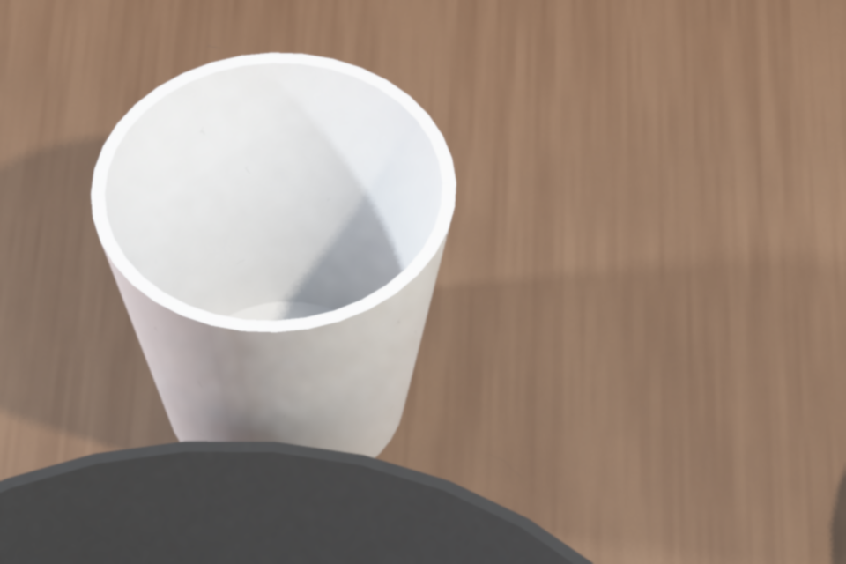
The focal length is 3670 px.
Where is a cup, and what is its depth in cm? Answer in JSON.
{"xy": [278, 240], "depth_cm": 91.2}
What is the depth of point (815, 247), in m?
0.94
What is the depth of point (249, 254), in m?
0.91
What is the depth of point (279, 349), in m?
0.83
